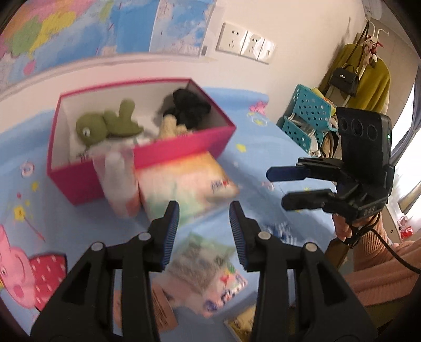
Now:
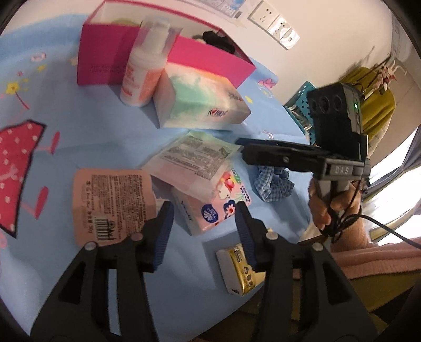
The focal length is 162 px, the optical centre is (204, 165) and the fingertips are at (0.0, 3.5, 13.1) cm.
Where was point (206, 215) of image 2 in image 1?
[207, 306]
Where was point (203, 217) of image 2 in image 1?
[205, 310]
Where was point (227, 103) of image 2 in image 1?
[210, 203]
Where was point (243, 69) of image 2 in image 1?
[222, 135]
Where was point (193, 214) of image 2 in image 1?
[197, 310]
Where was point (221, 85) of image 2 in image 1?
[202, 177]
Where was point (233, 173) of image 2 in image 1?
[228, 267]
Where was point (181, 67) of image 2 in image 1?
[154, 174]
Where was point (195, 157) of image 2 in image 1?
[191, 273]
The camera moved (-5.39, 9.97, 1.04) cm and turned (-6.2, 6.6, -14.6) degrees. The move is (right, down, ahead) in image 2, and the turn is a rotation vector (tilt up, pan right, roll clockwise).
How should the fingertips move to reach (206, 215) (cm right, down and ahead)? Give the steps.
Same point in image 1: (207, 306)
Lens distortion: too large to triangulate
Estimated depth ≈ 13.5 cm
Right of the camera = (x - centre x) * depth / focal length = (206 - 204) * 13.5 / 162 = 0.2 cm
Down from the camera = (y - centre y) * depth / focal length = (215 - 165) * 13.5 / 162 = 4.2 cm
Offset = (right, down, depth) - fingertips = (0.2, 4.2, 13.5) - (0.0, 3.5, 13.1) = (0.2, 0.7, 0.4) cm
Between the fingers? yes
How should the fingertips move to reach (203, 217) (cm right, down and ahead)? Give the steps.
Same point in image 1: (205, 310)
Lens distortion: too large to triangulate
Estimated depth ≈ 13.2 cm
Right of the camera ≈ 0.0 cm
Down from the camera ≈ 4.4 cm
Offset = (right, down, depth) - fingertips = (0.0, 4.4, 13.2) - (0.0, 3.5, 13.1) = (0.0, 0.9, 0.1) cm
Between the fingers? yes
